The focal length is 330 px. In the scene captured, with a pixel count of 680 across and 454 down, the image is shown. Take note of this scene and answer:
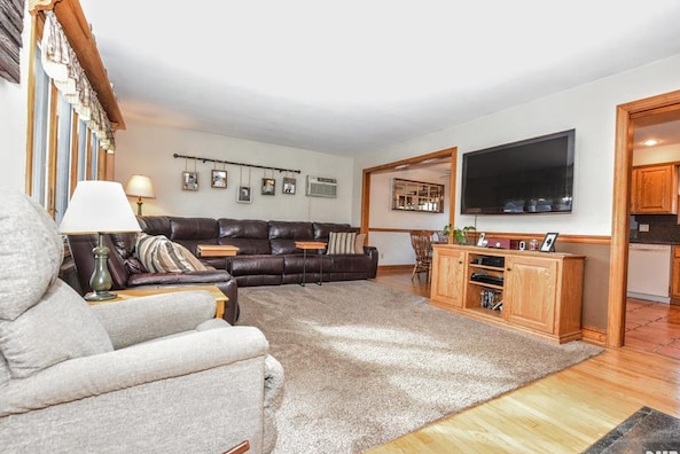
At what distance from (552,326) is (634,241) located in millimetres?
3429

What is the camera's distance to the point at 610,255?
275 cm

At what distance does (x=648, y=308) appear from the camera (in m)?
4.06

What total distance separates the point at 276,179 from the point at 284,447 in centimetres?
514

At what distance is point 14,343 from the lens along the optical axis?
738 millimetres

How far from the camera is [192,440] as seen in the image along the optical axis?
0.89 meters

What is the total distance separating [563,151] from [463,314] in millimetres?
1853

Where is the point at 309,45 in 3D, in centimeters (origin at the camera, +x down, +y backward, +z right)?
(-141, -260, -24)

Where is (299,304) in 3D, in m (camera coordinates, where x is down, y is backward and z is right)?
(0.87, -3.73, -0.44)

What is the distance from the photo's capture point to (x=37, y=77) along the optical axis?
2.23 metres

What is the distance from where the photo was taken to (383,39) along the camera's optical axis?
8.10 ft

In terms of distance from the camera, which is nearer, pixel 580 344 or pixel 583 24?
pixel 583 24

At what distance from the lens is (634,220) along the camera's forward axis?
5185 millimetres

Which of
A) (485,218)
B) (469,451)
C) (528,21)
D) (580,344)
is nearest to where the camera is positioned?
(469,451)

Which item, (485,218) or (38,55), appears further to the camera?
(485,218)

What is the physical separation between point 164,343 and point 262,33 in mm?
2360

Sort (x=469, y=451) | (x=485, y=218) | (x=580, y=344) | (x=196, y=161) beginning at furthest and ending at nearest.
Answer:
(x=196, y=161) > (x=485, y=218) > (x=580, y=344) > (x=469, y=451)

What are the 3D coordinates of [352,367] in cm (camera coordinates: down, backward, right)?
(89, -211, 8)

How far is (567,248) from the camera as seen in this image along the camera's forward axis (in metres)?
3.09

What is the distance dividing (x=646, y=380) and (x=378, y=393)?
176cm

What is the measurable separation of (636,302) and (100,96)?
22.8 ft

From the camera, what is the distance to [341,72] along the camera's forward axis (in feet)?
9.99
